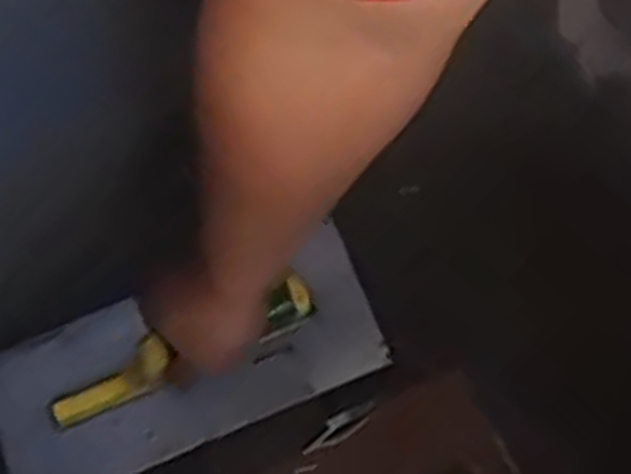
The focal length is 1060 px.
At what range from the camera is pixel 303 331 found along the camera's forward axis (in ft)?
2.509

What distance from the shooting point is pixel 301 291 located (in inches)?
27.22

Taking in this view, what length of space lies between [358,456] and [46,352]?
0.234 metres

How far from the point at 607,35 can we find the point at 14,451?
0.495 metres

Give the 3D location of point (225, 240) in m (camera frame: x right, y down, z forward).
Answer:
(-0.045, 0.002, 0.535)

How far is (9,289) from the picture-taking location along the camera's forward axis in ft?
2.580

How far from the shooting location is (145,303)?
23.68 inches

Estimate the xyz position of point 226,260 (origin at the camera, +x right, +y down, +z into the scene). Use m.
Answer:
(-0.045, 0.012, 0.548)

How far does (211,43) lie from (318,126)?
5.9 centimetres

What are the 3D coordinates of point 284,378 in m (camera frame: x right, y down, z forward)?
(-0.021, 0.100, 0.764)

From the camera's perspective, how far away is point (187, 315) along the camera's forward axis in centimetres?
58.5

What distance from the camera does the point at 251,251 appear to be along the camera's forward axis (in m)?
0.545

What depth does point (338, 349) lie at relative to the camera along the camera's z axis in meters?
0.763

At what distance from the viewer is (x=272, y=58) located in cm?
38.1

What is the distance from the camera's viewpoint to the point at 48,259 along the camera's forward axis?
0.793 m

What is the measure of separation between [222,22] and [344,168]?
11.7cm
